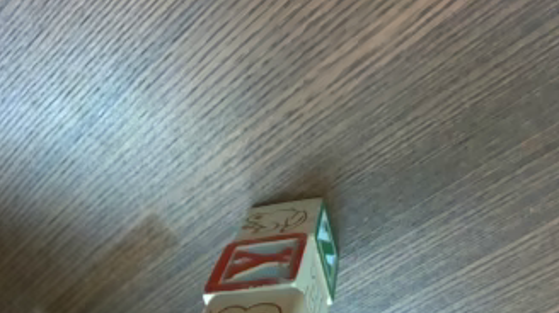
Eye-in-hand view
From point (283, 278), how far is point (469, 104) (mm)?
88 millimeters
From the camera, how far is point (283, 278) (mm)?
160 millimeters
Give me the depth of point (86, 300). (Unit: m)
0.254 meters
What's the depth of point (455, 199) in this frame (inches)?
8.0 inches
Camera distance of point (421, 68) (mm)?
187 millimeters
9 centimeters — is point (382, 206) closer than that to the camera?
No
